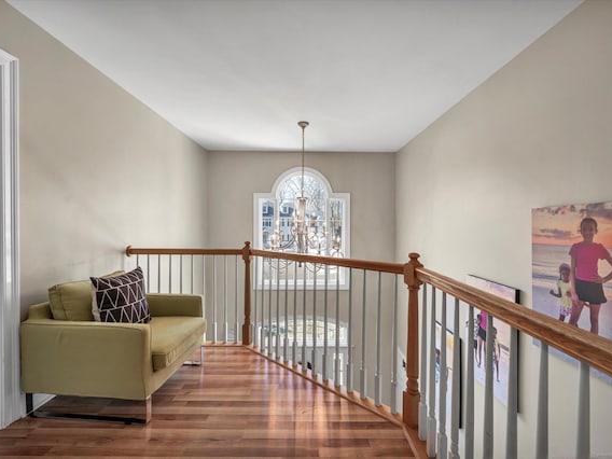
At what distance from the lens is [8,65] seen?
81.3 inches

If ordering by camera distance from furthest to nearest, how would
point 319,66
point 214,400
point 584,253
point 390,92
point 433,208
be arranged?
point 433,208 → point 390,92 → point 319,66 → point 214,400 → point 584,253

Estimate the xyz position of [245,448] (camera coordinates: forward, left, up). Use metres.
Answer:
(1.89, 0.32, -1.14)

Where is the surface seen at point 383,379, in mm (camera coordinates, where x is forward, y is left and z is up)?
(6043, -1277, -2491)

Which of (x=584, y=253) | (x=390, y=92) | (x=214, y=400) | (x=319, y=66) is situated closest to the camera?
(x=584, y=253)

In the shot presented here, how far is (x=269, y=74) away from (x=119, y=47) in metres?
1.13

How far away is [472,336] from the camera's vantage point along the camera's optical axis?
49.2 inches

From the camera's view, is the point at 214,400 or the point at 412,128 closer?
the point at 214,400

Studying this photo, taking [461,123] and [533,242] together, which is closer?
[533,242]

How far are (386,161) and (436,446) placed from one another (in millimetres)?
5118

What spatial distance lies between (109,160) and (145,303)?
1376mm

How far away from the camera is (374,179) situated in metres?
6.27

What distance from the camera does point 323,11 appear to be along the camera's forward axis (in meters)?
2.18

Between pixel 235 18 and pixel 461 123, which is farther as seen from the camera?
pixel 461 123

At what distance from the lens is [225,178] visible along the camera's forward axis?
20.4 ft

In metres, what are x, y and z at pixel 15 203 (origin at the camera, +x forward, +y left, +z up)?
(2.11, 1.69, 0.15)

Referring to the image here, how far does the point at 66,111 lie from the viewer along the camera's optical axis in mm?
2616

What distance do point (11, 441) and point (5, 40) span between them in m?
2.22

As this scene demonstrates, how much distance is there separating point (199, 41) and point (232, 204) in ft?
12.5

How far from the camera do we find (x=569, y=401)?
2.08 m

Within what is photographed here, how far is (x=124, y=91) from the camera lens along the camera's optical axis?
3419 millimetres

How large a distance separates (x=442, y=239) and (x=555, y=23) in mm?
2373

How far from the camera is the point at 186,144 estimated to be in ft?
16.9
